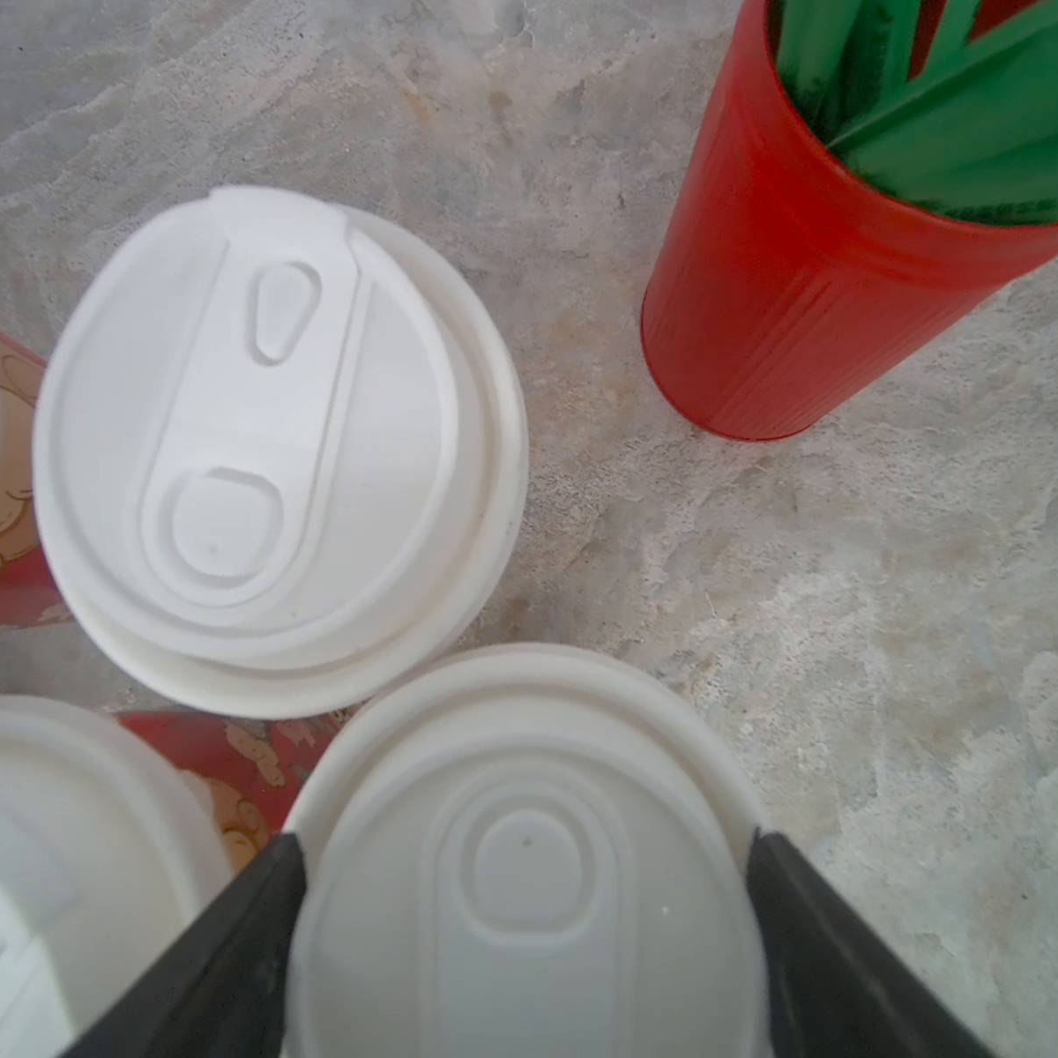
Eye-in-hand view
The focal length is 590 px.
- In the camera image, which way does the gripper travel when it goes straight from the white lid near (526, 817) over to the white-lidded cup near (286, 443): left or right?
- Left.
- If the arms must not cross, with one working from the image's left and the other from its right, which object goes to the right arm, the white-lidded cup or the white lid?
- The white lid.
